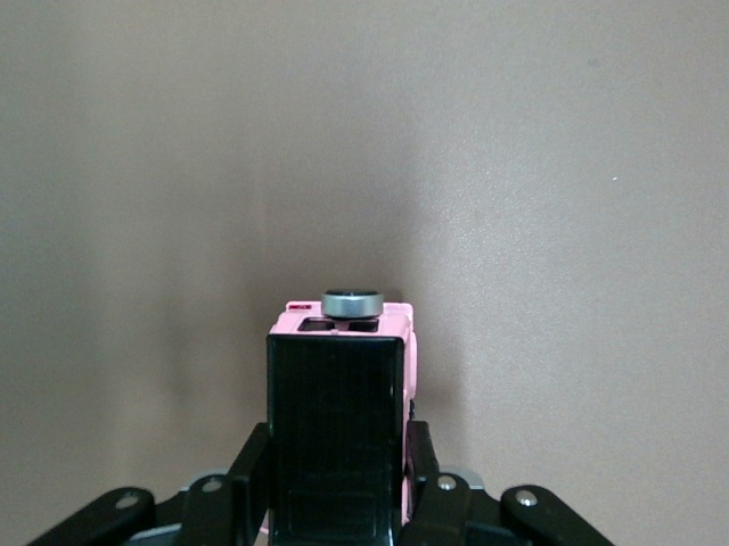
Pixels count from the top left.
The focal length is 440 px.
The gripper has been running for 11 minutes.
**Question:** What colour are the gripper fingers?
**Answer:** The gripper fingers are black.

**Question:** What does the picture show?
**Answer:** A black gripper is around a pink object with a glossy black front and a silver round piece on top, against a plain grey surface.

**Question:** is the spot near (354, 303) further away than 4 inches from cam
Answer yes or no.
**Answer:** Yes.

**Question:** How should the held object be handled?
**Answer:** Grip it gently by its sides and avoid scratching its glossy front panel.

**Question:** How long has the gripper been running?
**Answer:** It has been running for 11 minutes.

